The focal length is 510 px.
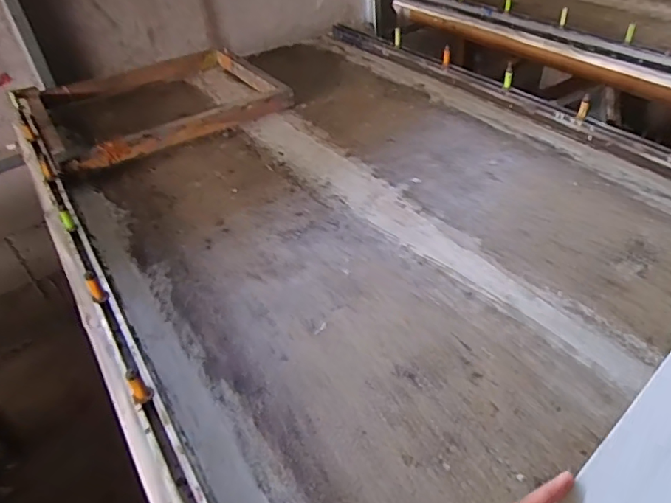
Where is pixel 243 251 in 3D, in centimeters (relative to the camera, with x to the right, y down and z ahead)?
(-14.4, 0.0, 79.9)

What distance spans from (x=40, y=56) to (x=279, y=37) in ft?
2.704

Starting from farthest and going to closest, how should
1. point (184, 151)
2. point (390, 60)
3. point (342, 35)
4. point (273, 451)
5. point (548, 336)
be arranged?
point (342, 35), point (390, 60), point (184, 151), point (548, 336), point (273, 451)

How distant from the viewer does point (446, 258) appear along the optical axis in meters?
0.746

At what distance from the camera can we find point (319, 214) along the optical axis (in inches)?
33.94

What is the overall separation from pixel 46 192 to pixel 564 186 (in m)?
0.933

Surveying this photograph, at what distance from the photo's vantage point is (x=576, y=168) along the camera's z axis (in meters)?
0.889

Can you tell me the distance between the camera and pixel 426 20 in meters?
1.749

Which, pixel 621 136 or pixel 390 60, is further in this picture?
pixel 390 60

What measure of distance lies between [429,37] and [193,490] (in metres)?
1.939

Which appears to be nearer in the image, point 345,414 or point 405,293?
point 345,414

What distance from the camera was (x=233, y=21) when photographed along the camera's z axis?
181.1cm

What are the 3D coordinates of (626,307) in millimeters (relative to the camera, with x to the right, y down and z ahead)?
(376, 73, 647)

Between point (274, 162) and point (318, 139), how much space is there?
118 millimetres

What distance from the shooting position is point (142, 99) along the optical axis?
134.4cm

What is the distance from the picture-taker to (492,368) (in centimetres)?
59.4

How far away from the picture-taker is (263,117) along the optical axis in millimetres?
1147

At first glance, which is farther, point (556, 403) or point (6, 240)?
point (6, 240)

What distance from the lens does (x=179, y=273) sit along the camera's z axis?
78.2 centimetres

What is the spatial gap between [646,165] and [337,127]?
59.7 cm

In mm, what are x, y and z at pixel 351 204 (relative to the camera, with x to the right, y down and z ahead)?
(27, -80, 870)

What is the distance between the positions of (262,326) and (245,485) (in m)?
0.212

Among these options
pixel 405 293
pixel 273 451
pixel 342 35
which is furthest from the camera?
pixel 342 35
